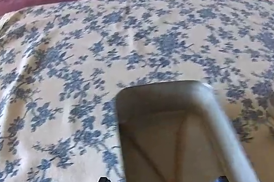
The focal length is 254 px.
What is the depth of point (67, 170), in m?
0.28
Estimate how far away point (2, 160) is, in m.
0.28
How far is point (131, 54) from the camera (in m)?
0.44
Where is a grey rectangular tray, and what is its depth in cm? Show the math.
Position in the image: (230, 143)
Edges: (125, 180), (248, 158)
Size in pixels = √((248 − 125)² + (180 − 158)²) = 125 px
Physical size ≈ 13.3 cm
Depth = focal length × physical size ÷ size in pixels = 254 × 13.3 ÷ 125 = 27.0 cm
